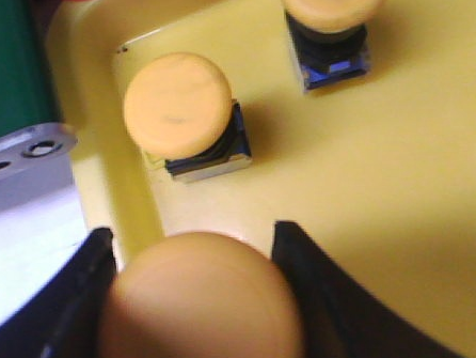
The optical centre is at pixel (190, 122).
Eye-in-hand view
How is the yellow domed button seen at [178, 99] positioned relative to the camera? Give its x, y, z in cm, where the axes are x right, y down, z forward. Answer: (-0.4, -0.8, 17.8)
